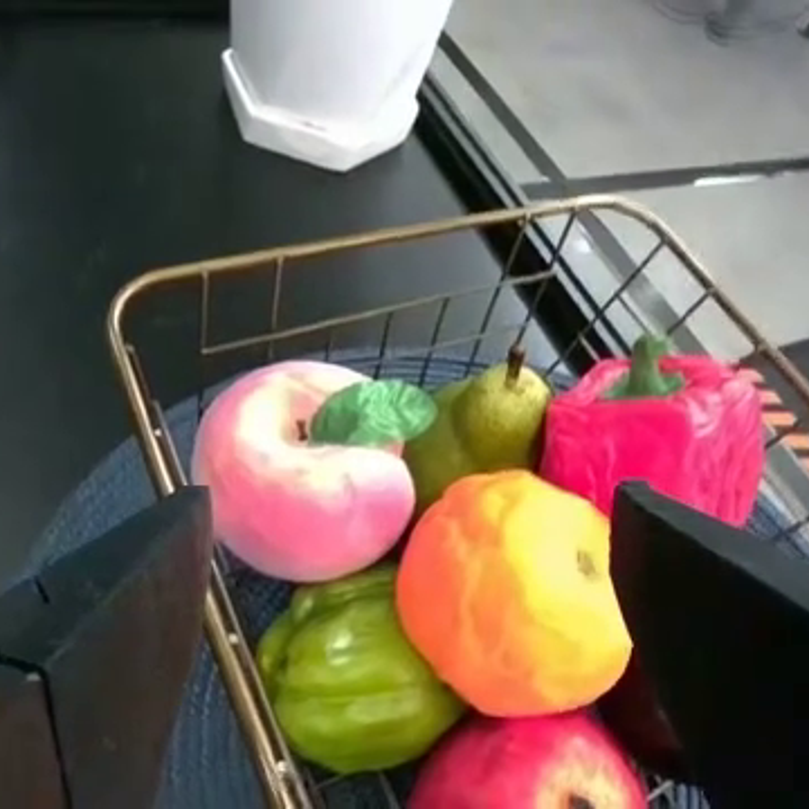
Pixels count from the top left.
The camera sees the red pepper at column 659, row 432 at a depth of 0.23 metres.
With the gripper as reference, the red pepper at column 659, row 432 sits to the right.
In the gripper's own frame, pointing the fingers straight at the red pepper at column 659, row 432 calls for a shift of 0.08 metres to the right and 0.03 metres down.
